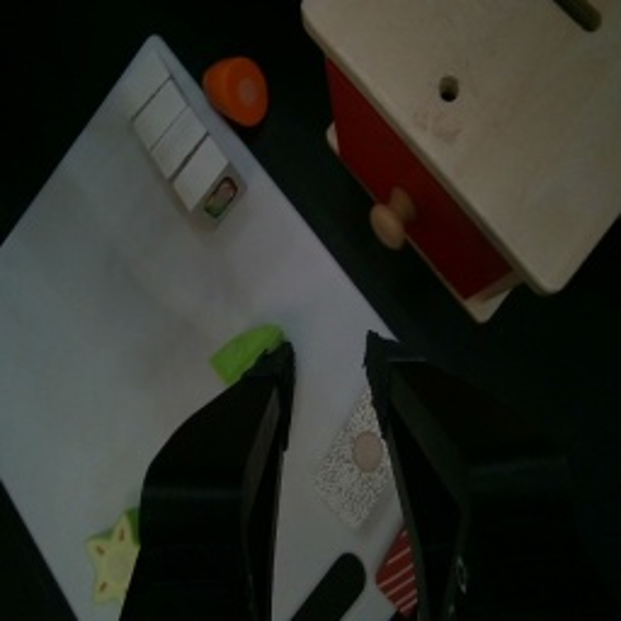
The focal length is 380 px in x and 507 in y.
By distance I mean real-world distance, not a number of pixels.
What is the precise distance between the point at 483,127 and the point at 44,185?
0.306 m

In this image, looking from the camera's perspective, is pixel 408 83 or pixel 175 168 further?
pixel 175 168

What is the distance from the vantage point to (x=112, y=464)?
0.828 ft

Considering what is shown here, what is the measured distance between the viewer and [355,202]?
249 millimetres

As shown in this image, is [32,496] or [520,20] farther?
[32,496]

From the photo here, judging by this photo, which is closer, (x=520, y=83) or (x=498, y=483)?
(x=498, y=483)

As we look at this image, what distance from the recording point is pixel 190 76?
0.277 meters

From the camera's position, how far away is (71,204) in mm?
281

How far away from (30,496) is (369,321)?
0.247 metres

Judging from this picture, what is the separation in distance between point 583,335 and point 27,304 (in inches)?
14.65

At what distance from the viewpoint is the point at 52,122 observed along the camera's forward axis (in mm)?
294

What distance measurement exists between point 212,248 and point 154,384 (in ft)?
0.256

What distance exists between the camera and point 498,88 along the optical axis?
13.7 centimetres

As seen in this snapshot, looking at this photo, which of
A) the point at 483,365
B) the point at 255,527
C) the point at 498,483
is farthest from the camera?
the point at 483,365

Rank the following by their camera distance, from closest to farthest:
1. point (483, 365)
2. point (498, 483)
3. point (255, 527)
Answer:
point (498, 483), point (255, 527), point (483, 365)

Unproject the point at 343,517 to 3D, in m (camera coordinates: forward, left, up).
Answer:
(0.226, -0.018, -0.093)

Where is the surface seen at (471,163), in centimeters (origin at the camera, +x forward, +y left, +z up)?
(13.6, -5.7, 3.9)

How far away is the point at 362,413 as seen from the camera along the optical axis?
0.231 m

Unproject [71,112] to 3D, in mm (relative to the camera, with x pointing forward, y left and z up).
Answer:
(292, 187, 114)

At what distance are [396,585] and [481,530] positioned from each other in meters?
0.171

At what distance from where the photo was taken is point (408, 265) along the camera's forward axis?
0.788 ft

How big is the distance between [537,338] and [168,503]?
221 mm

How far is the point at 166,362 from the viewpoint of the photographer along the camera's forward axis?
0.829 ft
